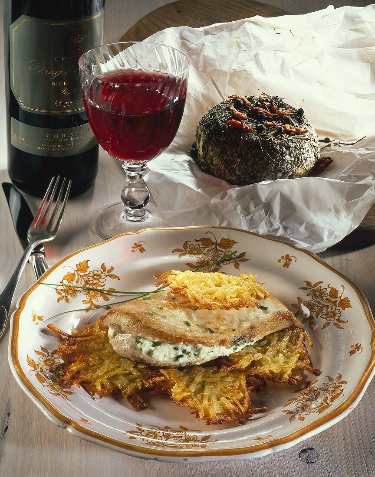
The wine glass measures 3.0 inches across.
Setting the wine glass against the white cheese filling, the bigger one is the wine glass.
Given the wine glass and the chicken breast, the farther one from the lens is the wine glass.
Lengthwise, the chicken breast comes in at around 5.1 inches.
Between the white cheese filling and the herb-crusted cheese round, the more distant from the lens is the herb-crusted cheese round.
